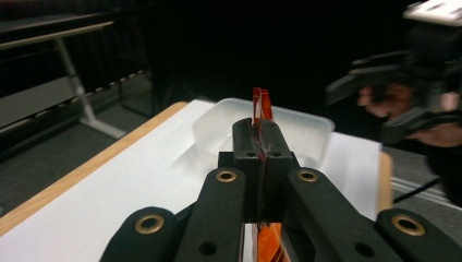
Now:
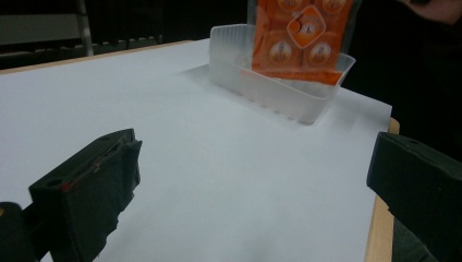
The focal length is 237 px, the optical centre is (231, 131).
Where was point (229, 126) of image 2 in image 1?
hidden
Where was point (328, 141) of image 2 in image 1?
hidden
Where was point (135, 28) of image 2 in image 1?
[124, 68]
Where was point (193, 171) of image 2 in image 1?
out of view
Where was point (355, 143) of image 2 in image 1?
hidden
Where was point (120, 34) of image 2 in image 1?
[111, 77]
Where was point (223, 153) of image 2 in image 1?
out of view
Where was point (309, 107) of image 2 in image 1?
hidden
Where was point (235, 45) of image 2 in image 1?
[219, 122]
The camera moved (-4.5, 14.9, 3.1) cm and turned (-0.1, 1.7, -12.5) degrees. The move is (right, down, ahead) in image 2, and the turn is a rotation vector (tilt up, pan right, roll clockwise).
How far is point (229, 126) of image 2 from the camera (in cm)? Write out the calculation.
Match in image 1: hidden, so can't triangulate
Depth by eye ~ 33.8 cm
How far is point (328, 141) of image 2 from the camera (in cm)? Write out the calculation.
Match in image 1: hidden, so can't triangulate
Depth by eye ~ 35.0 cm
